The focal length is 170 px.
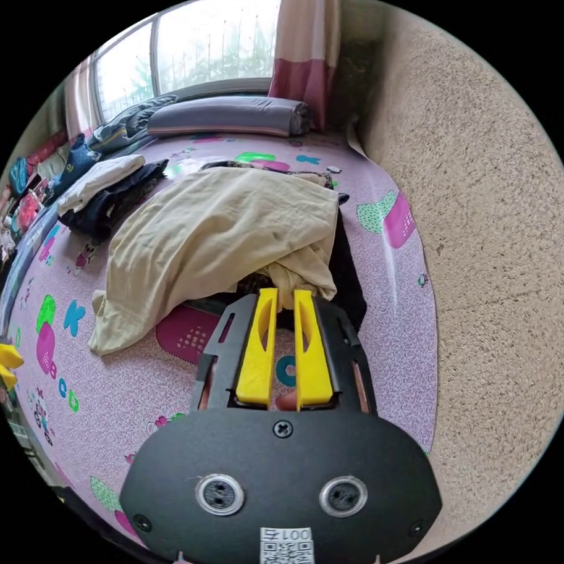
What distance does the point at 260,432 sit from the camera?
0.040 m

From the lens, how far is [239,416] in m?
0.044

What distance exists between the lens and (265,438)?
0.126 ft

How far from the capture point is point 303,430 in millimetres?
40

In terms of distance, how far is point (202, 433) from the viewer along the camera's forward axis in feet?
0.124

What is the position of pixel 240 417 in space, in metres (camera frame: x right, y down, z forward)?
(-0.013, 0.043, 0.044)

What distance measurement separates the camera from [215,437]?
37 millimetres

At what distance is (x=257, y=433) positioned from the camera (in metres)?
0.039

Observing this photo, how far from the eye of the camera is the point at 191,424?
0.130 feet

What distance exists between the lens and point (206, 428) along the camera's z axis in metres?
0.039
